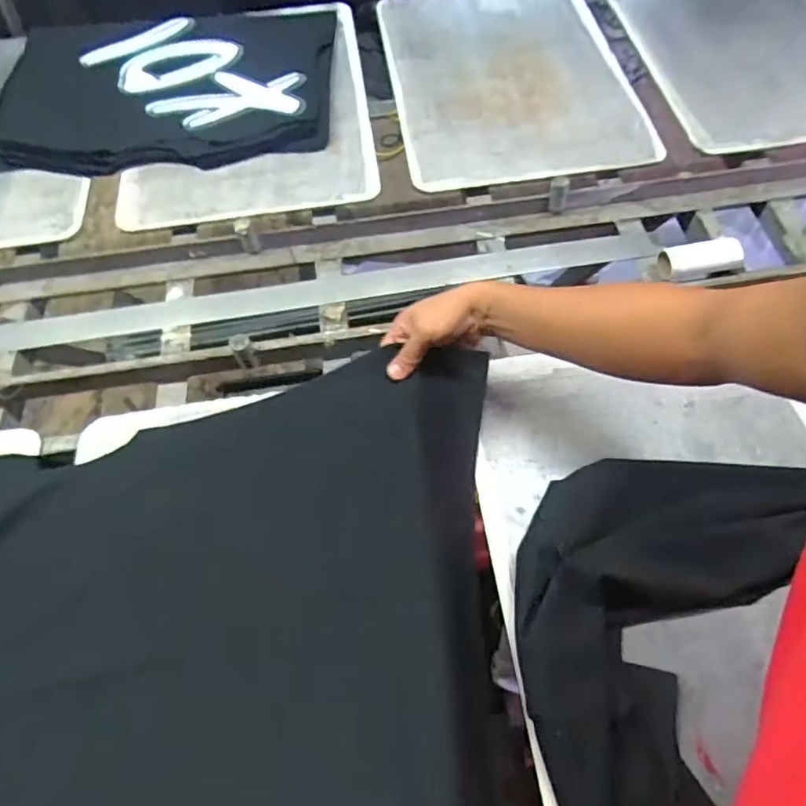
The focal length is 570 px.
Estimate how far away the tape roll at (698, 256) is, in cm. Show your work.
Endpoints: (652, 270), (744, 252)
Physical size ≈ 13.0 cm
Size in the image = sqrt((744 - 652)^2 + (270 - 252)^2) = 94 px
Depth = focal length * physical size / size in the image = 570 * 13.0 / 94 = 78.8 cm
